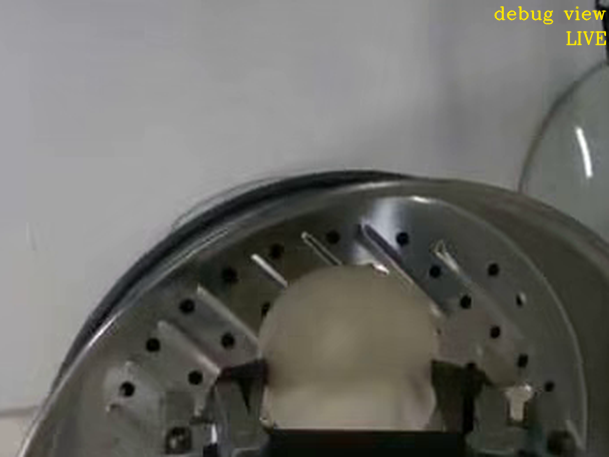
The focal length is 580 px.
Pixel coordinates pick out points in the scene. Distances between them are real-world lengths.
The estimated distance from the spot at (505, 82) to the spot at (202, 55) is nine inches.
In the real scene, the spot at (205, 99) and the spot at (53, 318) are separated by seven inches, point to point.
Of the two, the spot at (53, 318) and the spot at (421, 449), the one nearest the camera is the spot at (421, 449).
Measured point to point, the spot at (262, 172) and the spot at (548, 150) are nine inches apart.
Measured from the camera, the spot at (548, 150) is eighteen inches away.
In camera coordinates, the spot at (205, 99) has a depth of fifteen inches.
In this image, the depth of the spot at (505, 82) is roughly seventeen inches.
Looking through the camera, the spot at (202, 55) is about fifteen inches away.
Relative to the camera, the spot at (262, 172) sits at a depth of sixteen inches.
